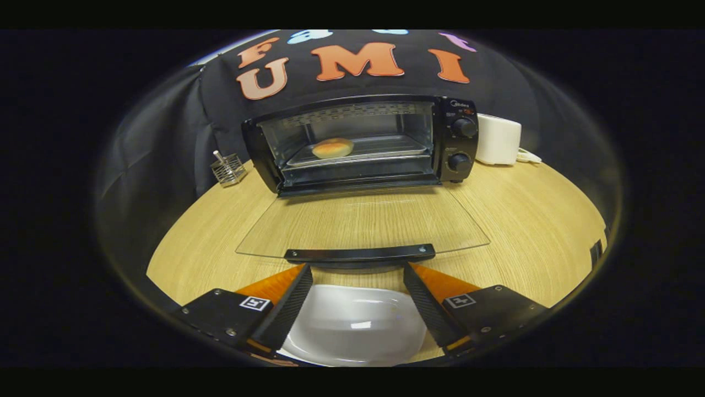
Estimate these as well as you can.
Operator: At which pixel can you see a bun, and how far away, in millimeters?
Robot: [332, 148], 282 mm
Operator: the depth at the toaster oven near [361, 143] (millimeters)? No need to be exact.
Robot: 358
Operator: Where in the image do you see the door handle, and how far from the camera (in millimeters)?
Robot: [359, 254], 155 mm
